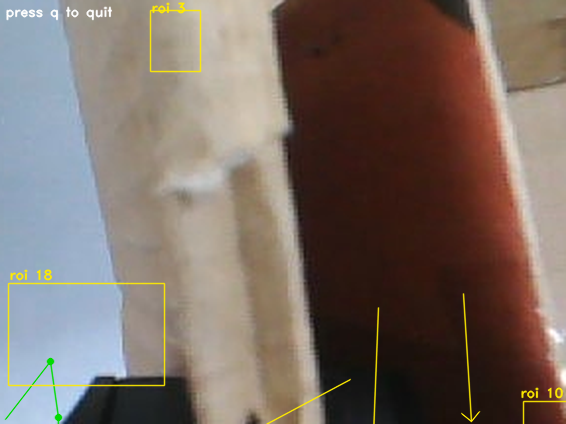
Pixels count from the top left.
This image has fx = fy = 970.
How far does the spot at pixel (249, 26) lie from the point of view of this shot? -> about 8.7 centimeters
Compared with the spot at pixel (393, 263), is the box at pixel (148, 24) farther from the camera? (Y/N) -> N
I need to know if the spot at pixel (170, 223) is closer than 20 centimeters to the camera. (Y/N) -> Y
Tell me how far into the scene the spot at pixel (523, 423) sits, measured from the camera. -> about 12.0 centimeters
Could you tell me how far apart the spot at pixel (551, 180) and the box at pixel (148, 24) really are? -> about 23.7 centimeters
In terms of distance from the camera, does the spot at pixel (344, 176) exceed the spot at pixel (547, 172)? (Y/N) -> N
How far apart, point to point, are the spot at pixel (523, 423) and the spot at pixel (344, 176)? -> about 5.4 centimeters
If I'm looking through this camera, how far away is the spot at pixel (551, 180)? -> about 30.6 centimeters
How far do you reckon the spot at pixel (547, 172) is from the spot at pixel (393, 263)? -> about 17.6 centimeters
